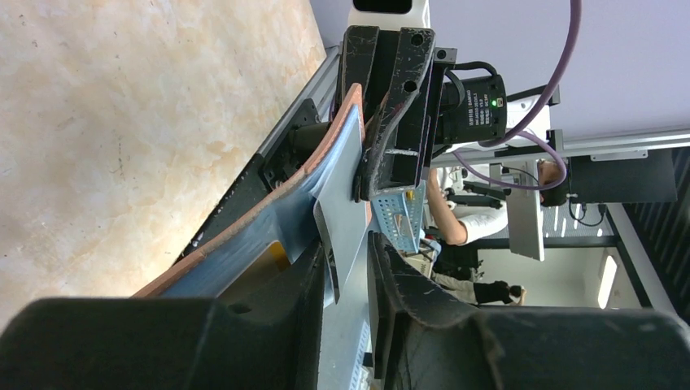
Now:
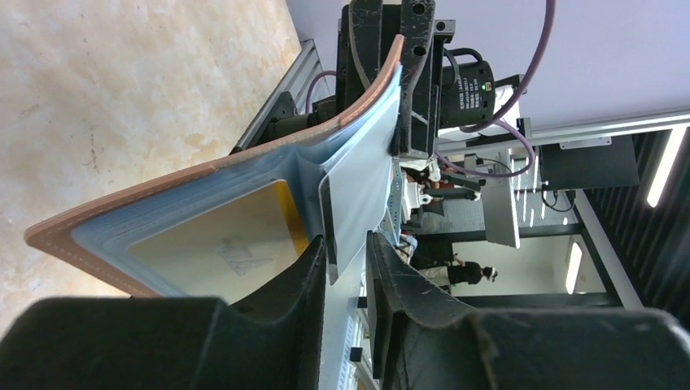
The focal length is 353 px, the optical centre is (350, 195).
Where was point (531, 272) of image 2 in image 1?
[560, 284]
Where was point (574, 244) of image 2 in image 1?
[609, 257]
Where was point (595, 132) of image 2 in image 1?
[631, 144]
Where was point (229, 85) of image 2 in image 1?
[251, 94]
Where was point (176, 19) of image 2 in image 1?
[203, 32]
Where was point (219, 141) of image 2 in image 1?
[240, 148]
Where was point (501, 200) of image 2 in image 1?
[527, 210]
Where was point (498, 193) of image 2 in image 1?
[523, 204]
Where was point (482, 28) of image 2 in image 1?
[510, 37]
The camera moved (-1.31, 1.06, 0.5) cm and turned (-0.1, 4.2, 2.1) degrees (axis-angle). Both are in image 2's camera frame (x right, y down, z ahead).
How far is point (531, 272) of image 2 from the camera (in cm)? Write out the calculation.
In image 1: (560, 284)
Lens distortion: small
Corrected for the turn = (560, 284) rotated by (0.1, -4.2, -2.1) degrees = (529, 273)
Shift in x = 529 - 531 = -2 px, too small to triangulate
Depth: about 490.8 cm
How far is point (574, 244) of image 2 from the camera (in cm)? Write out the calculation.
In image 1: (609, 257)
Lens distortion: small
Corrected for the turn = (609, 257) rotated by (0.1, -4.2, -2.1) degrees = (573, 245)
Shift in x = 573 - 574 = -1 px, too small to triangulate
Depth: about 465.8 cm
